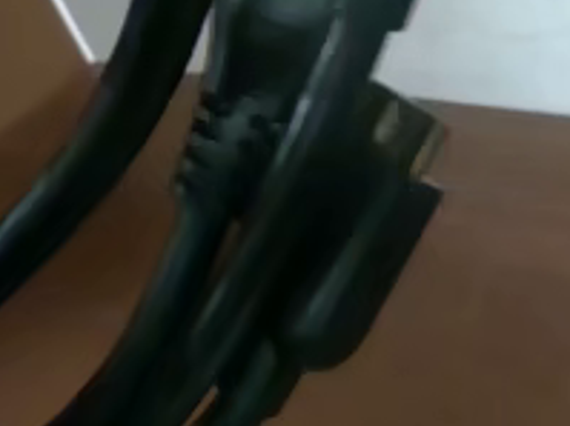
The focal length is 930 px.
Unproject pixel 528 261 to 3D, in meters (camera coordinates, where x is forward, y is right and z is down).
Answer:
(0.587, 0.156, 0.031)

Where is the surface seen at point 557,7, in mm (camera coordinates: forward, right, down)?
(614, 188, -142)

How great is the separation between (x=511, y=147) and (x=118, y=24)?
475 millimetres

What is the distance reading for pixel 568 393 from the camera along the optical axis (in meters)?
0.50

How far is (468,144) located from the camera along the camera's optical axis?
27.65 inches

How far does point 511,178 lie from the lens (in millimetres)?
654

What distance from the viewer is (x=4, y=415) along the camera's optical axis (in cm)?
67.4

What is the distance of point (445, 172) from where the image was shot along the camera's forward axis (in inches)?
27.14

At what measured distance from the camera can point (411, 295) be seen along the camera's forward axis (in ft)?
1.99

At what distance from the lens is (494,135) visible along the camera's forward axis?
69.9 centimetres

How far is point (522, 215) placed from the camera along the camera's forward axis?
62.1 centimetres

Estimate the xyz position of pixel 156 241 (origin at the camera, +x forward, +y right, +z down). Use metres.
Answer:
(0.764, -0.097, 0.020)

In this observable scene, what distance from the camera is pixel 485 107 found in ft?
2.39
